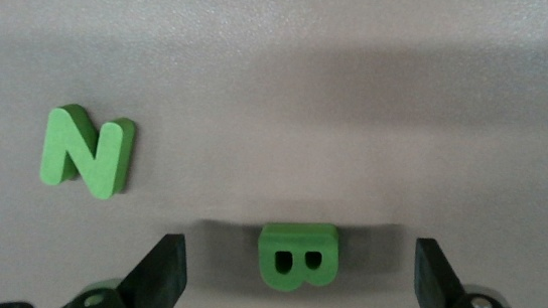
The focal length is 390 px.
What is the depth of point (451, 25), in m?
0.144
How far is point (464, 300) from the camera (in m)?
0.107
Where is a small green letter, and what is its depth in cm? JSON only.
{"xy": [75, 150], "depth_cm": 14.9}
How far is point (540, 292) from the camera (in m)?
0.160
